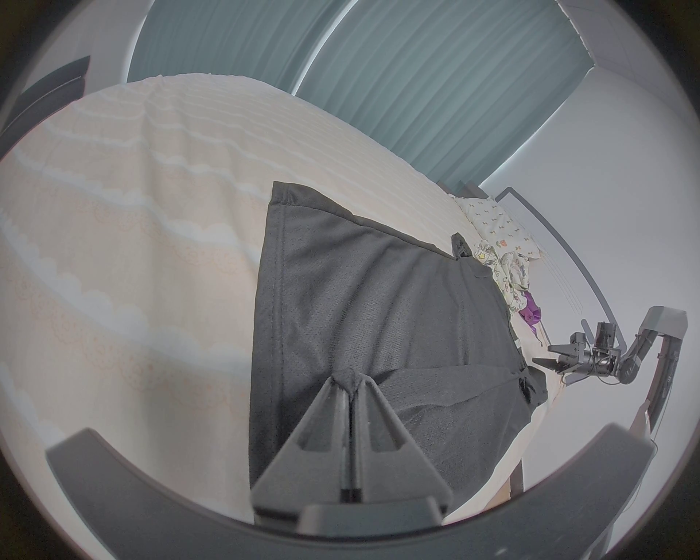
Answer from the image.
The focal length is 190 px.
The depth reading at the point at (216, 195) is 5.2 inches.
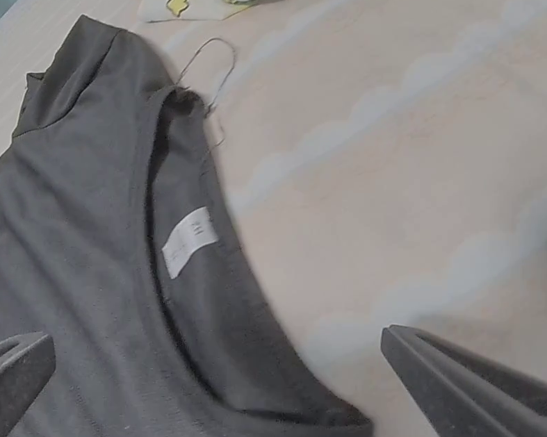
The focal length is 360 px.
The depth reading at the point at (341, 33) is 6.9 inches.
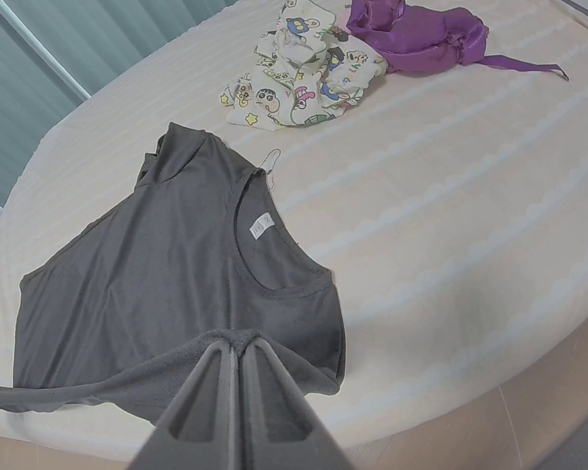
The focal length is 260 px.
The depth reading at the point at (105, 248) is 14.2 inches.
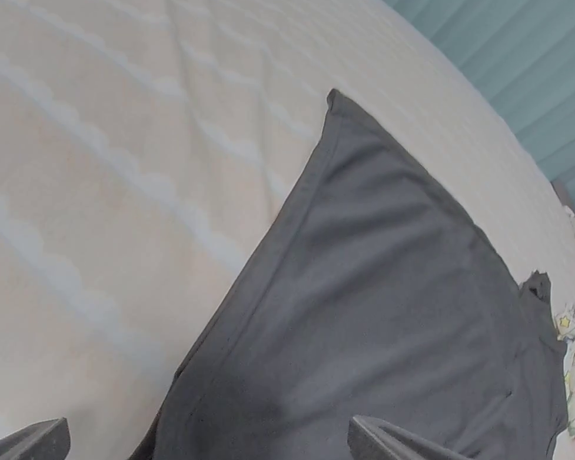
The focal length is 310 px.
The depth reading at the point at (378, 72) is 19.1 inches.
